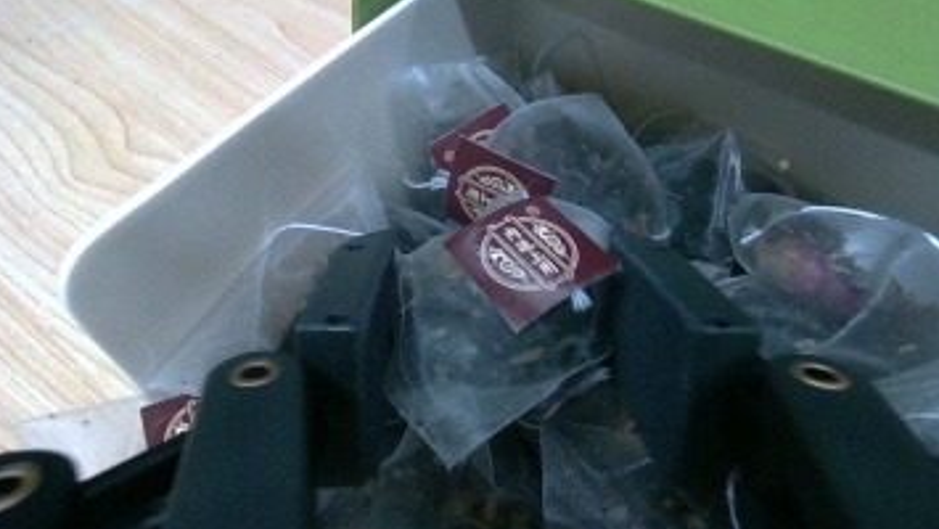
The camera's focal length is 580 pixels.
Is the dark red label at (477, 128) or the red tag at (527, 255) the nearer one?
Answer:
The red tag
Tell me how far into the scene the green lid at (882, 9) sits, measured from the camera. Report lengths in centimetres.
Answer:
9.9 centimetres
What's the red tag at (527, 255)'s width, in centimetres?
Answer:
1.7 centimetres
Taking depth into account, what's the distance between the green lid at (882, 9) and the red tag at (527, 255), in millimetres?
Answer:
79 millimetres
